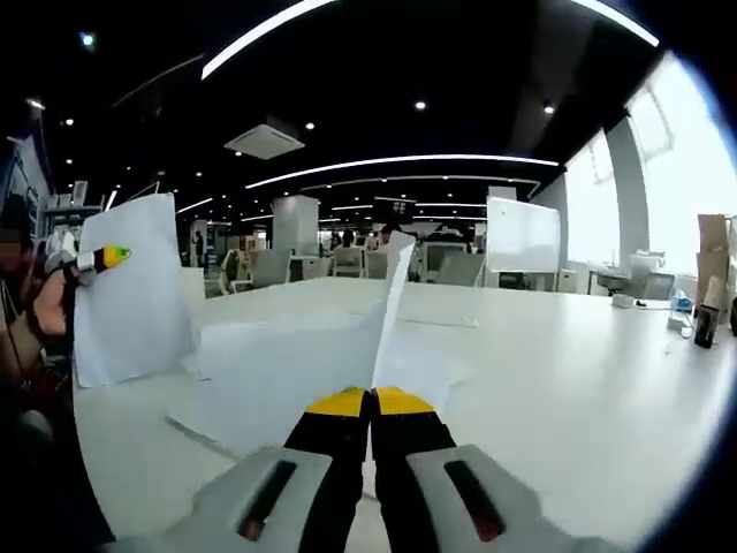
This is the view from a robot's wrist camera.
Out of the table at pixel <554, 381> and the tall white board at pixel <521, 236>, the one further from the camera is the tall white board.
The camera is separated from the surface at <457, 313> by 573 mm.
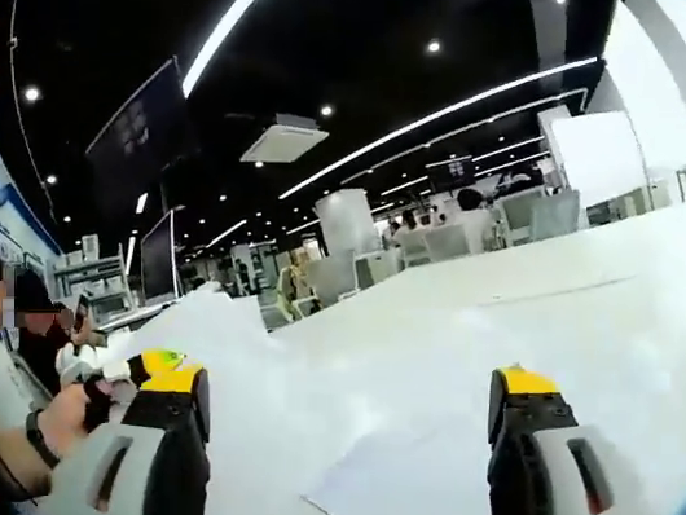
Out of the surface at <488, 42> and the surface at <237, 34>, the one further from the camera is the surface at <488, 42>.
The camera is separated from the surface at <364, 96> by 3180 mm.
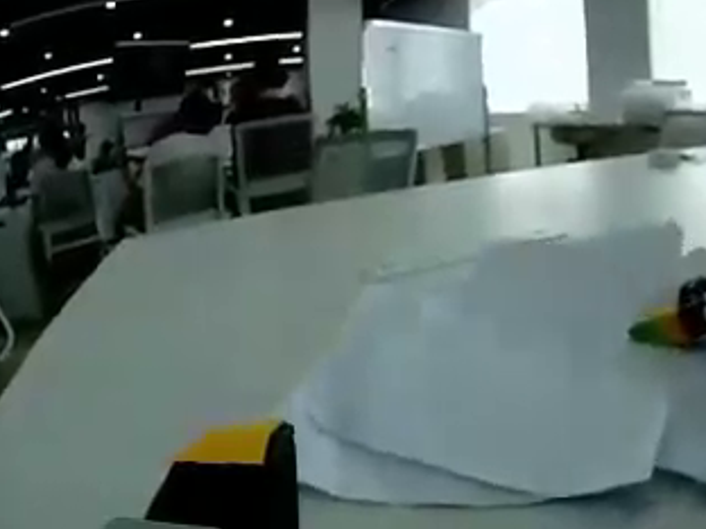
Out of the surface at <446, 279> and the surface at <650, 405>, the one further from the camera is the surface at <446, 279>.
The camera is separated from the surface at <632, 423> by 231 mm.
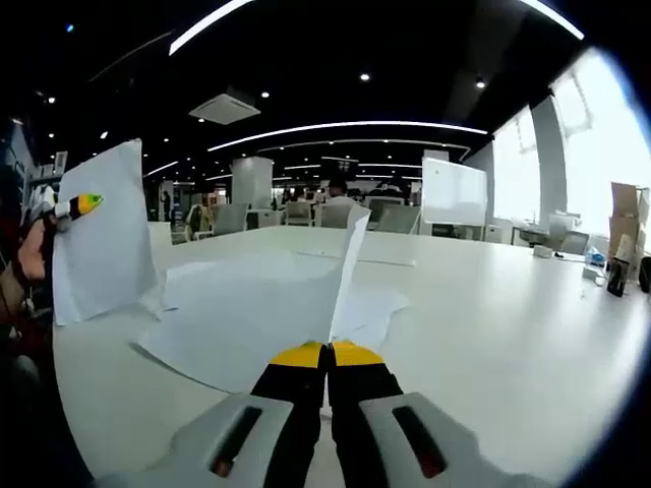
Out of the surface at <208, 399> and the loose papers at pixel <253, 311>, the one further from the camera is the loose papers at pixel <253, 311>.
The camera is separated from the whiteboard at pixel <454, 190> by 1739 mm.
